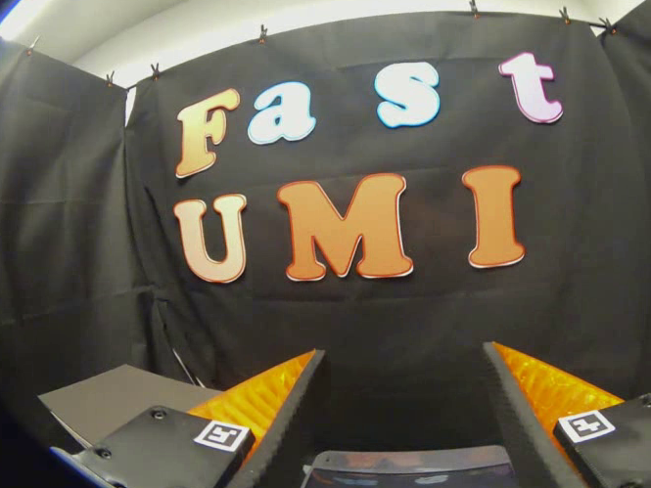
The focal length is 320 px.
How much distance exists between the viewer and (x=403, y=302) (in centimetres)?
86.4

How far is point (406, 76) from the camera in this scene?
829 millimetres

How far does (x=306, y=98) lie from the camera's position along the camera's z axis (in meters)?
0.926

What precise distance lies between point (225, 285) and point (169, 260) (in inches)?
11.22

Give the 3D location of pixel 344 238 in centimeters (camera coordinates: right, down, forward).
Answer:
(5.2, -1.9, 89.6)

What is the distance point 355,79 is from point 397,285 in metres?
0.746

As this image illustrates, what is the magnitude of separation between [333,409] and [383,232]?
72.9 centimetres

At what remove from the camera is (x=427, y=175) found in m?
0.826

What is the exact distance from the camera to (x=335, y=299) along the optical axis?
3.012 feet

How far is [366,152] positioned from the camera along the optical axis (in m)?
0.874

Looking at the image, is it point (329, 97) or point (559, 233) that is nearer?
point (559, 233)

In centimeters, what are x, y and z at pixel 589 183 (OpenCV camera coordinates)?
(74.8, -18.9, 65.4)

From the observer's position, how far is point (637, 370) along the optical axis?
1.837 ft

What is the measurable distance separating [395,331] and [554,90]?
999mm

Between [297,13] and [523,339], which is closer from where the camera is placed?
[523,339]

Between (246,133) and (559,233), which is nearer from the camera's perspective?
(559,233)

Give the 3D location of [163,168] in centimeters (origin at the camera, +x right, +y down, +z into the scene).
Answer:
(-65.3, -30.7, 108.3)

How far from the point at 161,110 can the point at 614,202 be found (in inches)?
66.67

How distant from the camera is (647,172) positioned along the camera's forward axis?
1.749ft

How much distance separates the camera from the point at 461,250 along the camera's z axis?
81.1 cm

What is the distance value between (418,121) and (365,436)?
1.242 metres
